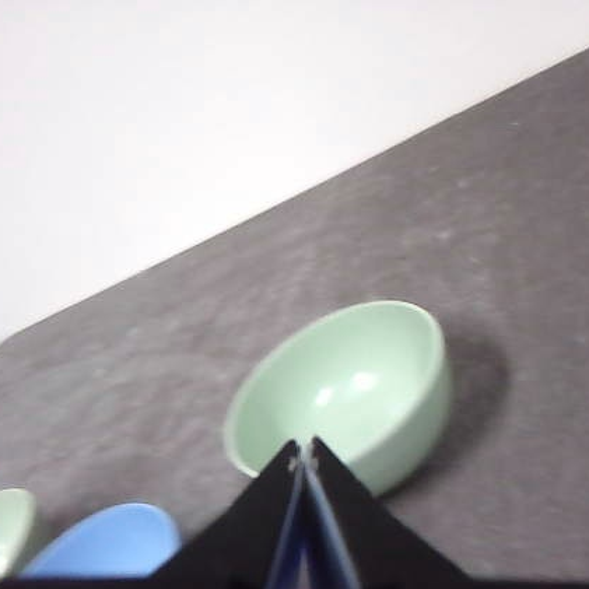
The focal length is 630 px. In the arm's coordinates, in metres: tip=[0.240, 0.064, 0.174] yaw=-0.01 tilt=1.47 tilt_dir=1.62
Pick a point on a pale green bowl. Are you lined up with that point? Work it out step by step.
Pale green bowl: pixel (344, 393)
Where the gripper would land if it went straight down: below the picture
Error right in the picture: about -0.043 m
Error up in the picture: about 0.240 m
Picture right, in the arm's axes = (cos(yaw), sin(yaw)) = (cos(-0.01), sin(-0.01)) = (1.000, -0.010)
Picture up, in the arm's axes = (-sin(yaw), cos(yaw)) = (0.010, 1.000)
Move = error right * picture right + error up * picture up = -0.043 * (1.000, -0.010) + 0.240 * (0.010, 1.000) = (-0.041, 0.240) m
Goal = tip + move = (0.240, 0.064) + (-0.041, 0.240) = (0.199, 0.304) m
Length of the move = sqrt((-0.041)^2 + 0.240^2) = 0.243 m
Lined up (within 0.02 m)? 0.243 >= 0.02, so no
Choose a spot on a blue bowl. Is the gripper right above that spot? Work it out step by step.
Blue bowl: pixel (105, 542)
Where the gripper would land if it went straight down: below the picture
Error right in the picture: about -0.200 m
Error up in the picture: about 0.170 m
Picture right, in the arm's axes = (cos(yaw), sin(yaw)) = (cos(-0.01), sin(-0.01)) = (1.000, -0.010)
Picture up, in the arm's axes = (-sin(yaw), cos(yaw)) = (0.010, 1.000)
Move = error right * picture right + error up * picture up = -0.200 * (1.000, -0.010) + 0.170 * (0.010, 1.000) = (-0.198, 0.172) m
Goal = tip + move = (0.240, 0.064) + (-0.198, 0.172) = (0.042, 0.236) m
Length of the move = sqrt((-0.198)^2 + 0.172^2) = 0.262 m
Lined up (within 0.02 m)? 0.262 >= 0.02, so no
